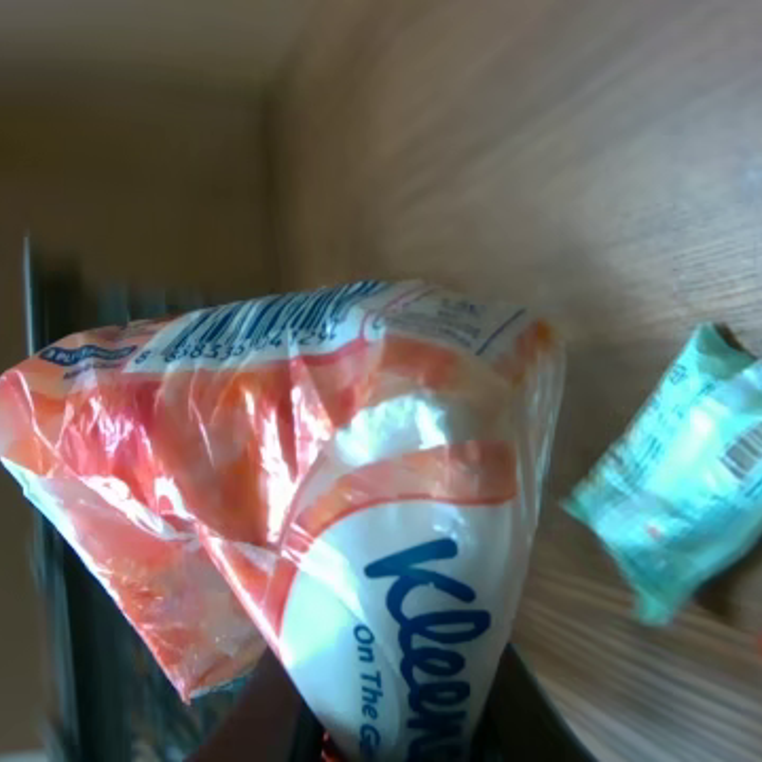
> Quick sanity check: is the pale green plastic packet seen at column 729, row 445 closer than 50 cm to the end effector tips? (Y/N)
Y.
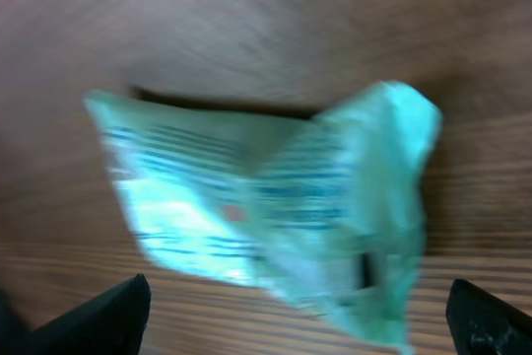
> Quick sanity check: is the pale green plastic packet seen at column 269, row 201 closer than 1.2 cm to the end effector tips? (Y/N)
N.
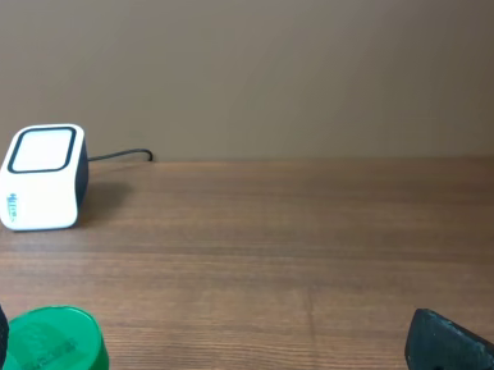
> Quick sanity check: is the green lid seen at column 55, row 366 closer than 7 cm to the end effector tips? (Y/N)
N.
